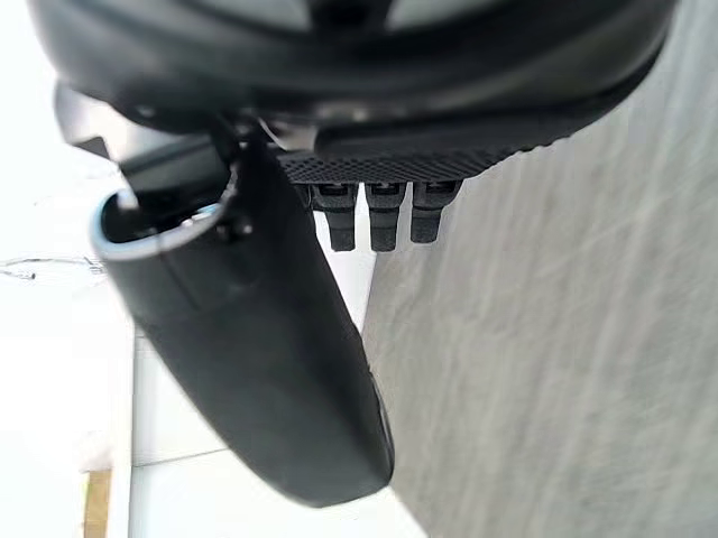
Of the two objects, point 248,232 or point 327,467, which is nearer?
point 248,232

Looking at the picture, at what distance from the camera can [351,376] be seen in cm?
7.1

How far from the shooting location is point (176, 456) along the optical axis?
942 millimetres

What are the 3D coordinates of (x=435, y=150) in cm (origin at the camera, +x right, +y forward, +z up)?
(1.3, 6.1, 2.2)

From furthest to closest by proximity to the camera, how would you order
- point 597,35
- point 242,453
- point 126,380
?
point 126,380, point 242,453, point 597,35

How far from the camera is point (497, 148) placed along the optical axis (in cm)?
6.2

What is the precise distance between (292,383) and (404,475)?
43.74 inches

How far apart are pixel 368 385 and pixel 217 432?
0.106 ft

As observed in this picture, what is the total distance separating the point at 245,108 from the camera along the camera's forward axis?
0.05 meters

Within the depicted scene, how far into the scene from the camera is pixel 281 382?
61 mm

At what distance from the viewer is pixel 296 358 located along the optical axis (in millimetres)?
60

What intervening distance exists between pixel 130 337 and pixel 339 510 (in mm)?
704

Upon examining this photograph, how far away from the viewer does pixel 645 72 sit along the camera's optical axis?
53 millimetres

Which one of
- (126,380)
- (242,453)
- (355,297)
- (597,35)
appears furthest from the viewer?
(355,297)

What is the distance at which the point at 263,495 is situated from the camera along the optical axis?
924 millimetres

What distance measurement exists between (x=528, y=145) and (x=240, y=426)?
7.4cm

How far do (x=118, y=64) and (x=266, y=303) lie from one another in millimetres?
38

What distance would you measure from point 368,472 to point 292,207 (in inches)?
2.42

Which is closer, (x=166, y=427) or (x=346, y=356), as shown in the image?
(x=346, y=356)

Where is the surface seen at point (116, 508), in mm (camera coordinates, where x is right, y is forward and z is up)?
(-587, 793, -553)

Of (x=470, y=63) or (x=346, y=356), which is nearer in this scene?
(x=470, y=63)

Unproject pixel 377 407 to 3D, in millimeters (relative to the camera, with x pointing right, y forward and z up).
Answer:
(3, 83, -33)

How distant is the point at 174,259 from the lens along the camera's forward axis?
0.05 meters
